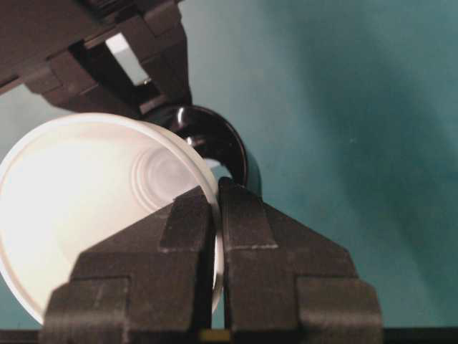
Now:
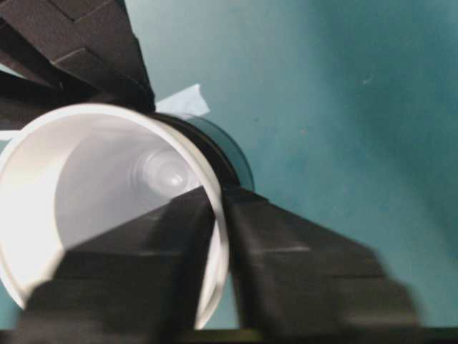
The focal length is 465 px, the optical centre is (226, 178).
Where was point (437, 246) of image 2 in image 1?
[392, 263]
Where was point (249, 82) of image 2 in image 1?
[247, 136]
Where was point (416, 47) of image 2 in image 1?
[372, 113]
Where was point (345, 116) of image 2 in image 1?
[319, 162]
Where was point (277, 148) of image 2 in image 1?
[267, 185]
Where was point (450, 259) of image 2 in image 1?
[402, 274]
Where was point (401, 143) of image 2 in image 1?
[362, 183]
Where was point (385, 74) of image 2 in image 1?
[349, 132]
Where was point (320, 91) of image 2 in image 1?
[301, 143]
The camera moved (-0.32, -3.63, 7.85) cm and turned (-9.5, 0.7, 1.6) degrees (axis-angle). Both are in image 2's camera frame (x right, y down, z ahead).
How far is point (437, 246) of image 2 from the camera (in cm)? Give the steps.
In image 1: (392, 263)
Lens distortion: small
Corrected for the turn = (392, 263) rotated by (9.5, -0.7, -1.6) degrees = (384, 180)
Disparity in y = 180 − 246 = -66 px
Pixels from centre = 180 − 178 = 2 px
Depth = (focal length × move down − pixels from centre × move ahead) ÷ disparity = (465 × (-3.63) − 2 × 7.85) ÷ (-66) = (-1687.95 − 15.7) ÷ (-66) = -1703.65 ÷ (-66) = 25.8 cm
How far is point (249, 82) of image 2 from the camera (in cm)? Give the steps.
In image 1: (247, 136)
Lens distortion: small
Corrected for the turn = (247, 136) rotated by (9.5, -0.7, -1.6) degrees = (240, 56)
Disparity in y = 56 − 82 = -26 px
Pixels from centre = 56 − 178 = -122 px
Depth = (focal length × move down − pixels from centre × move ahead) ÷ disparity = (465 × (-3.63) − (-122) × 7.85) ÷ (-26) = (-1687.95 − (-957.7)) ÷ (-26) = -730.25 ÷ (-26) = 28.1 cm
